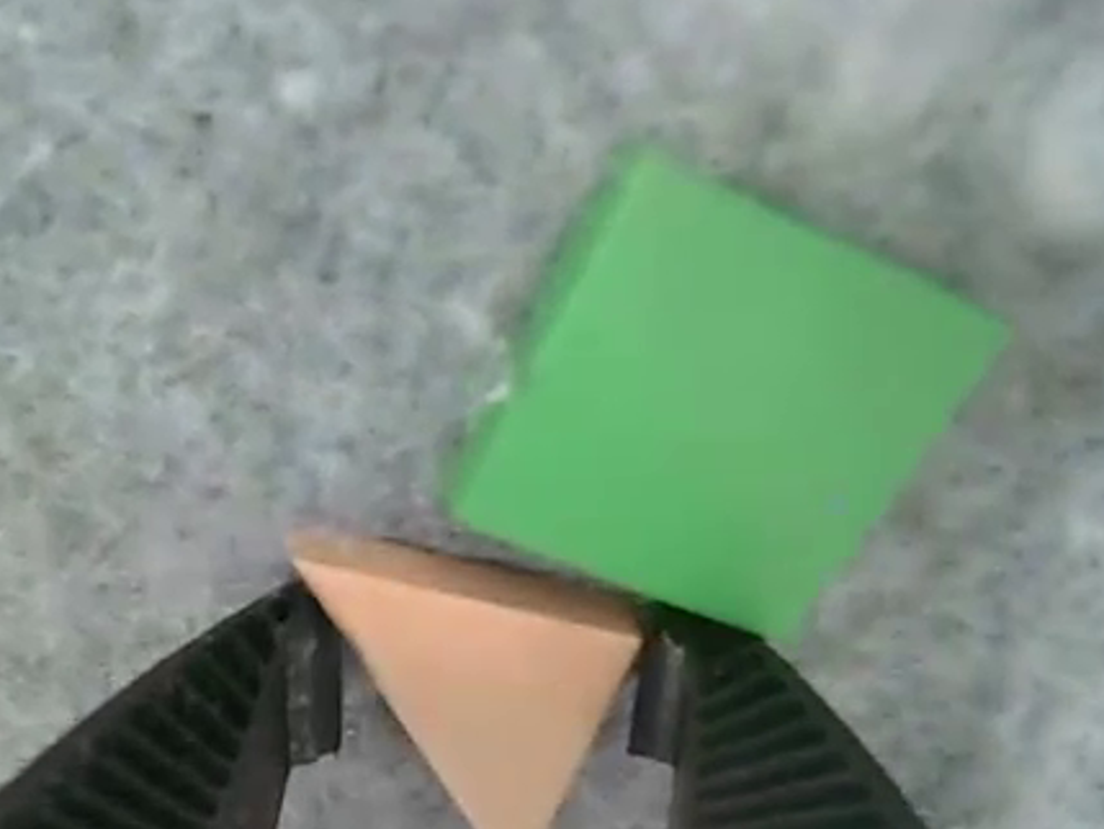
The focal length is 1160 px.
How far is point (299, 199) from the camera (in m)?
0.099
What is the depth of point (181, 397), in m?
0.108
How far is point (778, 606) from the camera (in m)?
0.105
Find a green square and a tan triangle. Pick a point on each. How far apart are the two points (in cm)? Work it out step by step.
Green square: pixel (714, 418), depth ≈ 9.7 cm
Tan triangle: pixel (485, 675), depth ≈ 11.3 cm
Gap across the image ≈ 3.1 cm
Depth gap = 11.3 - 9.7 = 1.6 cm
Total distance = √(gap across the image² + depth gap²) = √(3.1² + 1.6²) = 3.5 cm
